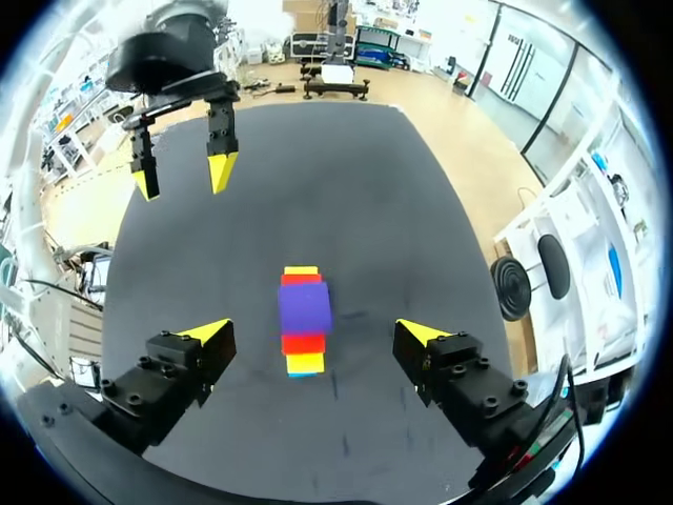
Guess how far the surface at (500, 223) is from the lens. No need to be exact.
That's 138 cm.
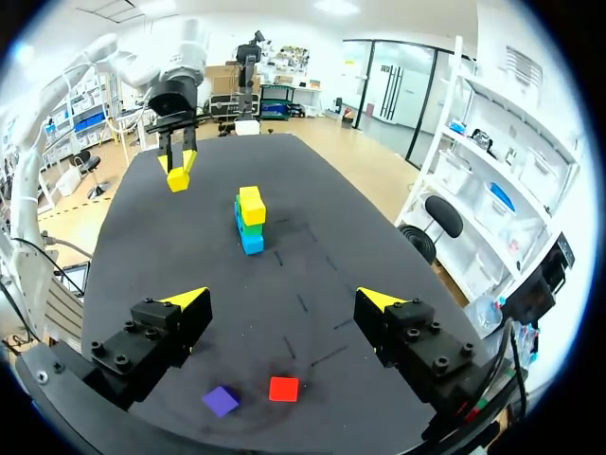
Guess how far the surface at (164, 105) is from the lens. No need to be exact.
That's 24 cm.
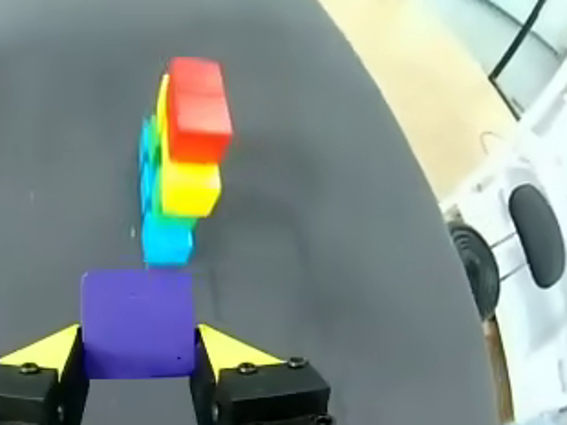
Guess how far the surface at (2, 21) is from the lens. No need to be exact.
That's 34 cm.
